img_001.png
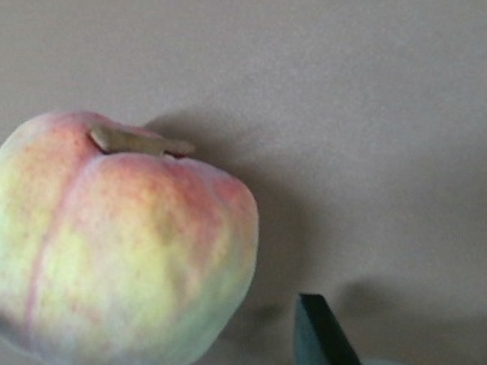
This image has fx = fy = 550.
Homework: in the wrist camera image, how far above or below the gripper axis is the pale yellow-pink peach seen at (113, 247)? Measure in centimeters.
up by 3.2 centimetres
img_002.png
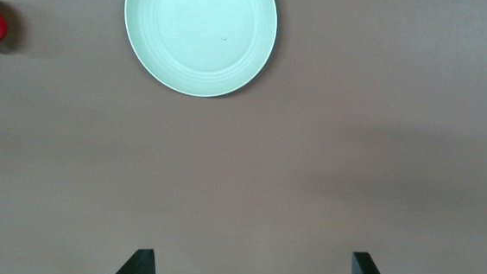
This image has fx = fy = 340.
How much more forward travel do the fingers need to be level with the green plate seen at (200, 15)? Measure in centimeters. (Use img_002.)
about 36.9 centimetres
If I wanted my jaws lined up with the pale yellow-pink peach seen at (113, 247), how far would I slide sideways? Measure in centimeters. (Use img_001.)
left by 0.4 centimetres
